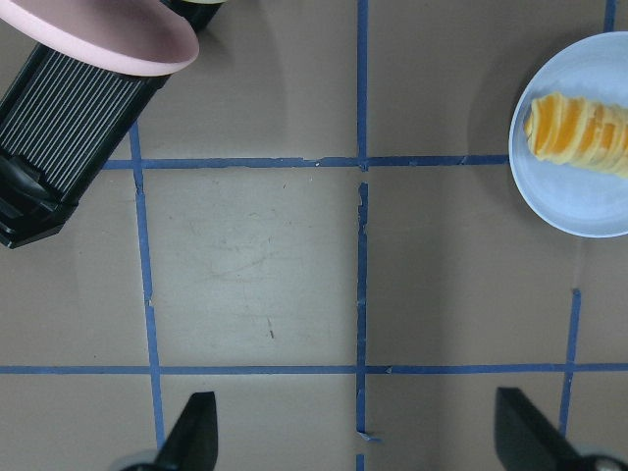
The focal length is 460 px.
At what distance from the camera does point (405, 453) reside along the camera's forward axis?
57.2cm

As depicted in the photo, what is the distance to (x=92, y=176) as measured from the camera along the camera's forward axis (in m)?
0.48

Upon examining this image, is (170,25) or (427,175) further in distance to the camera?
(427,175)

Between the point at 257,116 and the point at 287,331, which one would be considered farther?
the point at 287,331

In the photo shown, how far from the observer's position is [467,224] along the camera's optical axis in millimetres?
501

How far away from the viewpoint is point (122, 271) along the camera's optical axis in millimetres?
519

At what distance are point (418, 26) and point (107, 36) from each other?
0.28 metres

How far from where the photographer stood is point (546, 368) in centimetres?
53.9

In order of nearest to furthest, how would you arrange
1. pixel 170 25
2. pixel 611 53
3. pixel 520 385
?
pixel 170 25 → pixel 611 53 → pixel 520 385

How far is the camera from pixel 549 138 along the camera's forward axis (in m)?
0.46

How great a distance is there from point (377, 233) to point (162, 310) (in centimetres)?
26.2

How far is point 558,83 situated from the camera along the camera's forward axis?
461mm

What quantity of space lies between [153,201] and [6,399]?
322mm

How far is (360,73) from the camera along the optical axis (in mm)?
463

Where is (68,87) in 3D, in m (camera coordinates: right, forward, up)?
(-0.251, 0.452, 0.145)

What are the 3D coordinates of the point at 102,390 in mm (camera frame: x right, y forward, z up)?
(-267, 556, -189)

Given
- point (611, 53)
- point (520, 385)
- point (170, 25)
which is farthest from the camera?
point (520, 385)

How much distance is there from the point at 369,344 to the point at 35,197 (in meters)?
0.39

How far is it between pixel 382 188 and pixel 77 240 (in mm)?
342

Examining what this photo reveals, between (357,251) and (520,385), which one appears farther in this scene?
(520,385)

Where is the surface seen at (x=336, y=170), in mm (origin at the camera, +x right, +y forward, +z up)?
(15, 488, 68)

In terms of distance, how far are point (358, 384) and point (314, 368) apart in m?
0.06

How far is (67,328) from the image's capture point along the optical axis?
0.54m
